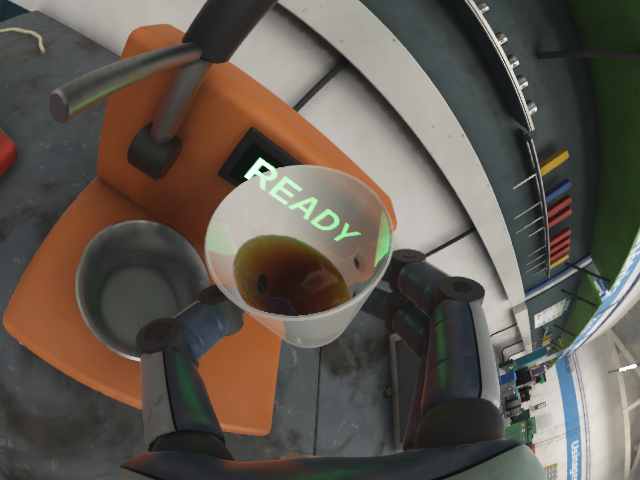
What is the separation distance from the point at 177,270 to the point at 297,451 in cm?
24.7

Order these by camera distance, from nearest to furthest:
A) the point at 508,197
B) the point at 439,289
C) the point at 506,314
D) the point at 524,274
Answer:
1. the point at 439,289
2. the point at 508,197
3. the point at 524,274
4. the point at 506,314

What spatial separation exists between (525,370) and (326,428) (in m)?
1.980

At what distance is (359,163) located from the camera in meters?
0.474

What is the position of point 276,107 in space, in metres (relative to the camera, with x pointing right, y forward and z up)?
(-0.024, 0.120, 0.074)

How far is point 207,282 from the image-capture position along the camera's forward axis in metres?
0.130

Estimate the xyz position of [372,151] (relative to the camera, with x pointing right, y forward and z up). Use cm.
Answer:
(10.4, 45.1, 17.6)

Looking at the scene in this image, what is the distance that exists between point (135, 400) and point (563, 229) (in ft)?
3.285

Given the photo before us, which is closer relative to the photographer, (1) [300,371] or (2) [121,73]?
(2) [121,73]

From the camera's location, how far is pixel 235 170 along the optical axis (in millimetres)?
130

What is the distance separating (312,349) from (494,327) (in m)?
1.467

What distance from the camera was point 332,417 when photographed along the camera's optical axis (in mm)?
267

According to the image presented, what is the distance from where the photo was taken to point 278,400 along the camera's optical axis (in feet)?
0.767

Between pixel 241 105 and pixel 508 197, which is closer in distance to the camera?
pixel 241 105

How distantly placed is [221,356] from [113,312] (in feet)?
0.281

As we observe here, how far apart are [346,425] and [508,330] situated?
1.663 m

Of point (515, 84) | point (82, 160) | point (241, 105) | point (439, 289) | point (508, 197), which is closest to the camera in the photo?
point (439, 289)

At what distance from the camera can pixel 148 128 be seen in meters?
0.093

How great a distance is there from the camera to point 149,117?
0.343 feet

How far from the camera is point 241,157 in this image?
12.4cm

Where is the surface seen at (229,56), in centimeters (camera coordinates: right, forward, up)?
(-3.7, 7.3, 7.5)

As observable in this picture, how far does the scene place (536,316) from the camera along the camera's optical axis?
1.060 metres

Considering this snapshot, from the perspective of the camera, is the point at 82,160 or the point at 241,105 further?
the point at 82,160
